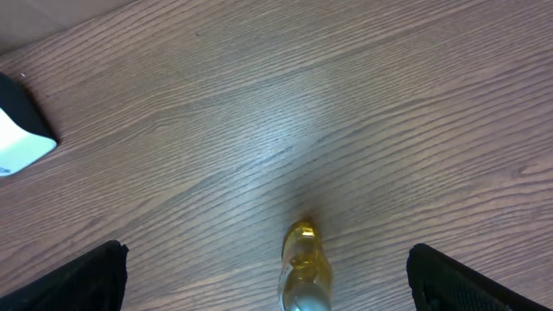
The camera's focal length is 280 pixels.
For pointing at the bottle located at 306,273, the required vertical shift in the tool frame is down.
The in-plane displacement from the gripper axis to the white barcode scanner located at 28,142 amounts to 29.4 centimetres to the left and 5.3 centimetres down.
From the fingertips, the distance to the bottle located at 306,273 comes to 12.0 centimetres.
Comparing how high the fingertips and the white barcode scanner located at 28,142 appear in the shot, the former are lower.
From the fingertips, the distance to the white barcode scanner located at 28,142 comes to 37.9 centimetres.
